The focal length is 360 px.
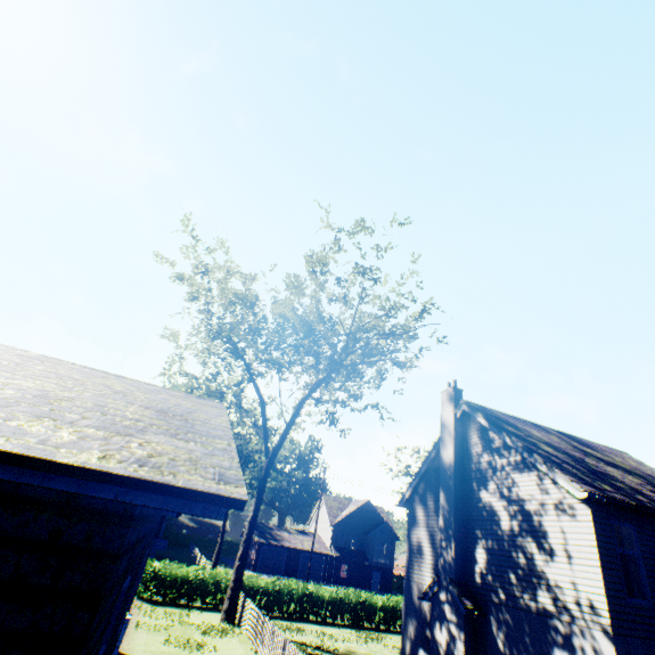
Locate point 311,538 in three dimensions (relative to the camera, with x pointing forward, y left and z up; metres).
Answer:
(51.88, 2.24, -30.63)

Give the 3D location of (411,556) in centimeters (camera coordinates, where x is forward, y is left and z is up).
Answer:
(1768, -420, -1140)

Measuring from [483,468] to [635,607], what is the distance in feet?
19.8

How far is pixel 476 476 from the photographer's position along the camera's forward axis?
1546 centimetres

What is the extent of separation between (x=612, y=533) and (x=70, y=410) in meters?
14.3

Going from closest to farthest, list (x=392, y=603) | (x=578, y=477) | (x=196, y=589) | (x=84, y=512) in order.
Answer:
(x=84, y=512) → (x=578, y=477) → (x=196, y=589) → (x=392, y=603)

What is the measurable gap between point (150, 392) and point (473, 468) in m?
14.4

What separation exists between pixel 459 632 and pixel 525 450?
7064 mm

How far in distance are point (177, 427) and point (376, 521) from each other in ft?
191

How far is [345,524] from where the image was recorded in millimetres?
51985

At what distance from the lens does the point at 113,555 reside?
8.71ft

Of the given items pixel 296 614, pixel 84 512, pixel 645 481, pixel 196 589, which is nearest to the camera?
pixel 84 512

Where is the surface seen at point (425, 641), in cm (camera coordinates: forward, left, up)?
(1504, -417, -1339)

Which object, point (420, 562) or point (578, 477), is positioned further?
point (420, 562)

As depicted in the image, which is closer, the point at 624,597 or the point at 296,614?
the point at 624,597

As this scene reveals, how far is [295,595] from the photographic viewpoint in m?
24.2

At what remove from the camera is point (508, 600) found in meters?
12.2

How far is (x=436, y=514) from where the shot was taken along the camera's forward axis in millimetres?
17013

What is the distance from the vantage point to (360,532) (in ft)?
171

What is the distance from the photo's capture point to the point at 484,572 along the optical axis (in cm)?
1347

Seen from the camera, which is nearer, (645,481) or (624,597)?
(624,597)

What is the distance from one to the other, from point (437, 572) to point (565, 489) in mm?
7426

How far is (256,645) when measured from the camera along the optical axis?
15285 mm
